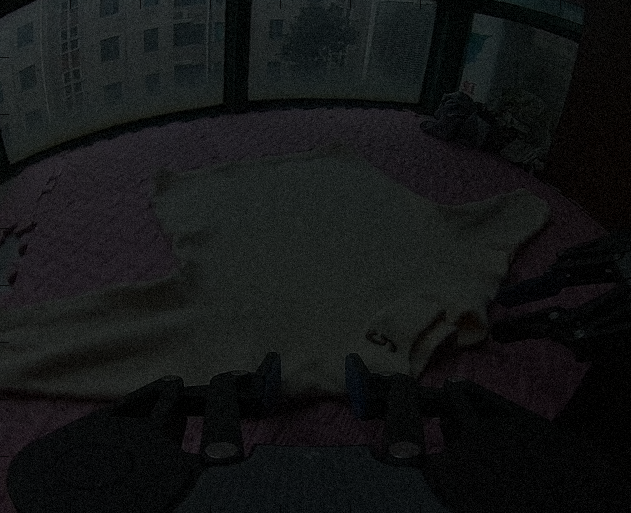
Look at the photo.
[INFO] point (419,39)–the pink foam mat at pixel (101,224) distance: 95.6cm
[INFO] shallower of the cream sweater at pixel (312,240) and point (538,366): point (538,366)
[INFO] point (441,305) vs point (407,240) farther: point (407,240)
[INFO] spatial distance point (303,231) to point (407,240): 9.9cm
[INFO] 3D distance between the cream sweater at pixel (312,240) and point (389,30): 79.2cm
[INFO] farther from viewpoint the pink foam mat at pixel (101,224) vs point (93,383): the pink foam mat at pixel (101,224)
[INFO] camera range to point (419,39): 75.1cm
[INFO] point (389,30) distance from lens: 70.3cm
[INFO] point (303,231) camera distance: 28.7cm
